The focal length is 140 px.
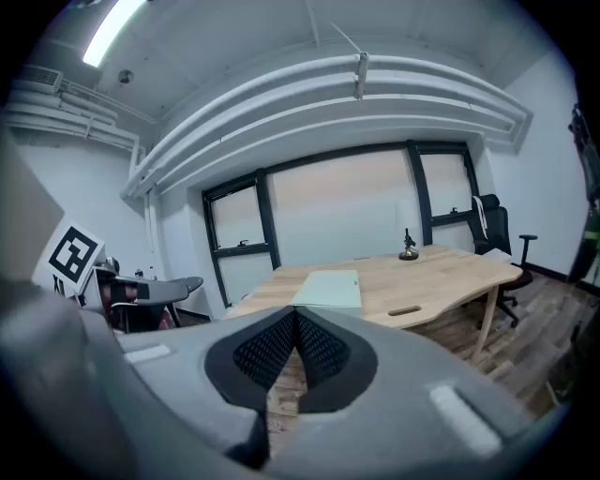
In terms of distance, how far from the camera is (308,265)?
107.0 centimetres

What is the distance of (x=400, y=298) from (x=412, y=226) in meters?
0.495

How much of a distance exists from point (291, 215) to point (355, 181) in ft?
2.417

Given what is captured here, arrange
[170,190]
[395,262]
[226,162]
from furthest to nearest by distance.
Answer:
[170,190]
[226,162]
[395,262]

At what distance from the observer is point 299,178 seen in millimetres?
1407

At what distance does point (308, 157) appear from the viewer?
1.318 metres

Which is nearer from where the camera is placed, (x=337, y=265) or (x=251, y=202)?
(x=337, y=265)

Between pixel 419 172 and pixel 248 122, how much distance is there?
5.263 feet

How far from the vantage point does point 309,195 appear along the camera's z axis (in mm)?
1403

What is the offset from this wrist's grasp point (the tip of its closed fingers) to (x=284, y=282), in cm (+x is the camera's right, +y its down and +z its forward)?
(-8.1, 21.3, 70.6)

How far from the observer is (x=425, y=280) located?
476 millimetres

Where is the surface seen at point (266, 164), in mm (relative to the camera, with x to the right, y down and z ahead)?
(-338, -758, 1356)

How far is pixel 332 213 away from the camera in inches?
53.96

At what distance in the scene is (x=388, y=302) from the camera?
1.393 feet

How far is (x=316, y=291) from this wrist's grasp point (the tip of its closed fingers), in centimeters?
45.4

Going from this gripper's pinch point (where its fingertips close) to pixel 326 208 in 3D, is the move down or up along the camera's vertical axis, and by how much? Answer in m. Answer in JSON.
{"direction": "up", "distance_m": 0.342}

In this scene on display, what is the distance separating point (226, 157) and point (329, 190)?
1.094m

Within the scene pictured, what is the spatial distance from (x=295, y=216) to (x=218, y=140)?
1022 mm

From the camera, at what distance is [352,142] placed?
1.140m

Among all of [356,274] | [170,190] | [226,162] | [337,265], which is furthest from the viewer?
[170,190]

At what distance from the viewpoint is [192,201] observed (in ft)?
4.808

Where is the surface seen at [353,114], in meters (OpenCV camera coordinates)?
(0.457, -1.030, 0.926)

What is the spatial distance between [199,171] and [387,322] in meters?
1.951

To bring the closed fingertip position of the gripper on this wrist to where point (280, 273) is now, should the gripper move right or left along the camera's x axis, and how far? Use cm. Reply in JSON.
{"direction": "left", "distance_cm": 12.7}

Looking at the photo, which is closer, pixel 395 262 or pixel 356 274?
pixel 356 274

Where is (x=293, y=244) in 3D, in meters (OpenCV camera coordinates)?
(-0.058, 0.070, 1.495)

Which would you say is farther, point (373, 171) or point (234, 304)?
point (234, 304)
